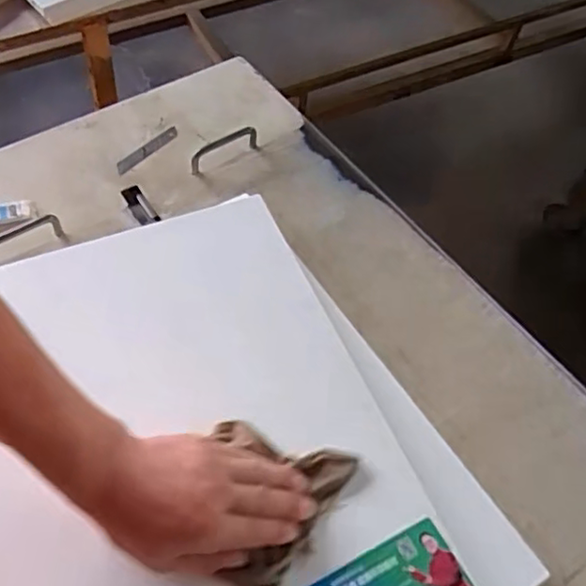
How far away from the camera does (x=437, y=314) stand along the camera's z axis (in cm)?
70.7

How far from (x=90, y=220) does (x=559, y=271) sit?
4.175ft

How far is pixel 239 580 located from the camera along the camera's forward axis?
0.501m

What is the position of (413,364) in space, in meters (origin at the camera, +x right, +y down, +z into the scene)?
(0.116, 0.067, 0.673)

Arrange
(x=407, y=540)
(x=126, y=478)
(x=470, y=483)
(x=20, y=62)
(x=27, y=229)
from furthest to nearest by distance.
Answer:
(x=20, y=62) → (x=27, y=229) → (x=470, y=483) → (x=407, y=540) → (x=126, y=478)

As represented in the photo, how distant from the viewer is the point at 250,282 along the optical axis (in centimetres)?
67.1

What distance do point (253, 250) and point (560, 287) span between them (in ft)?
3.854

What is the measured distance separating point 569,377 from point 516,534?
0.179m

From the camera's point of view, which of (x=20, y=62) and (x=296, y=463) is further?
(x=20, y=62)

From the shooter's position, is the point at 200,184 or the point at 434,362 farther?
the point at 200,184

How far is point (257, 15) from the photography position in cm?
199.7

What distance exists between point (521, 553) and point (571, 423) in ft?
0.481

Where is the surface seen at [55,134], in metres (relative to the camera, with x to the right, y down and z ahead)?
(-0.316, -0.211, 0.781)

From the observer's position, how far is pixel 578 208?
161.3cm

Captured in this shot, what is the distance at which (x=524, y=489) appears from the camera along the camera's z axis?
2.013 feet

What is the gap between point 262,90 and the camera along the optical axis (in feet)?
2.846

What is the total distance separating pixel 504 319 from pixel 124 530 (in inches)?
17.55

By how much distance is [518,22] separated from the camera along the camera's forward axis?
1.794 m

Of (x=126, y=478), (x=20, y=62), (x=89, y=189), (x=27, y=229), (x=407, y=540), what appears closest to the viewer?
(x=126, y=478)

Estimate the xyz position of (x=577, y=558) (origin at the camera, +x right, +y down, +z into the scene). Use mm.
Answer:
(226, 212, 592)

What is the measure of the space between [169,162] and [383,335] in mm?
333

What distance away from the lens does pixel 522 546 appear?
57.1 cm
